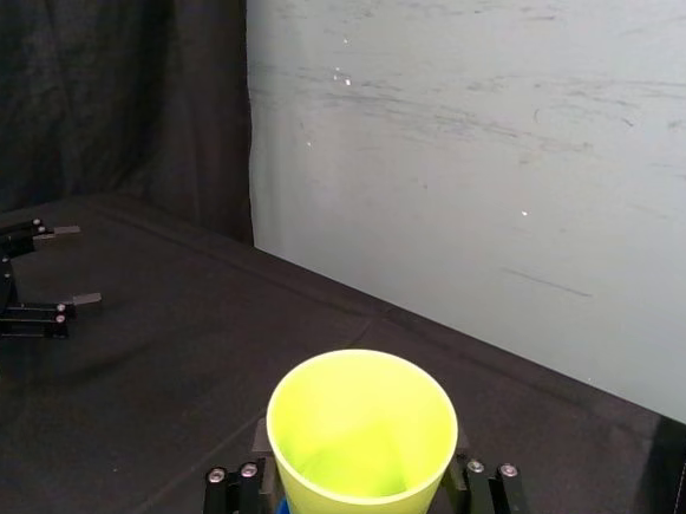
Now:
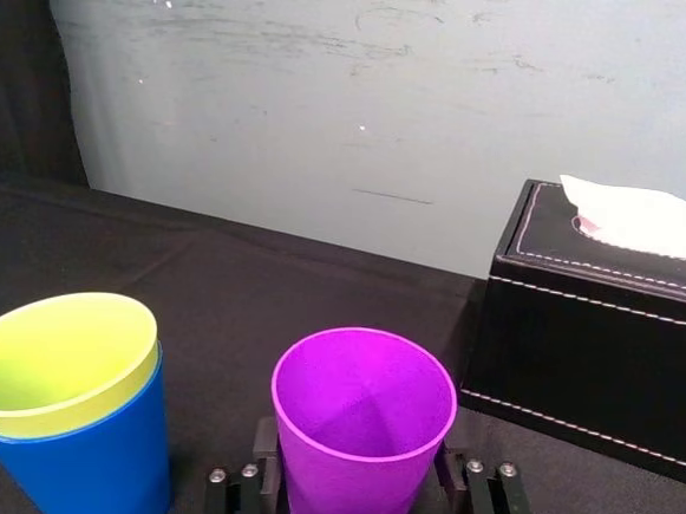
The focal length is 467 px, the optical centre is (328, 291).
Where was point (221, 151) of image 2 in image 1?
[374, 215]
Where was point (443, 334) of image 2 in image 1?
[631, 483]
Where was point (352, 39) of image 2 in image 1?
[528, 131]
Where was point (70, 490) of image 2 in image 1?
out of view
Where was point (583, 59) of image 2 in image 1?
out of view
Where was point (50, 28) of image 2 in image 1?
[242, 100]
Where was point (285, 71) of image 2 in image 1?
[452, 152]
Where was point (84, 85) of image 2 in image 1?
[256, 141]
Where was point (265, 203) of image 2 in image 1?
[410, 268]
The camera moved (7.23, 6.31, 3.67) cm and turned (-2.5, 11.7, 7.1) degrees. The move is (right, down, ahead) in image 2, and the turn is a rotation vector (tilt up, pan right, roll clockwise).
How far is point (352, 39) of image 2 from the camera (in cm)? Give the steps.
In image 1: (528, 131)
Lens distortion: small
With the camera's turn undone = (528, 131) rotated by (2.5, -11.7, -7.1) degrees = (404, 101)
Shift in y = 101 - 39 = 62 px
Pixels from centre = 101 - 291 = -190 px
Depth = (focal length * move down - pixels from centre * move ahead) / shift = (467 * 6.31 - (-190) * 3.67) / 62 = (2946.77 - (-697.3)) / 62 = 3644.07 / 62 = 58.8 cm
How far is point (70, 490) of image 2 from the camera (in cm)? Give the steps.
In image 1: out of view, so can't triangulate
Depth by eye ≈ 15.3 cm
